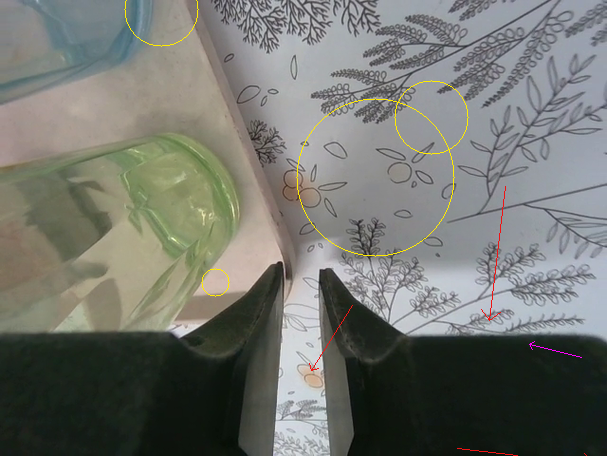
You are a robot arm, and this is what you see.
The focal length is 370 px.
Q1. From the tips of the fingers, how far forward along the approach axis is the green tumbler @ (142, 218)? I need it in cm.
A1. 2.0

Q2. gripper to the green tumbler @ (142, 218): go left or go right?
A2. left

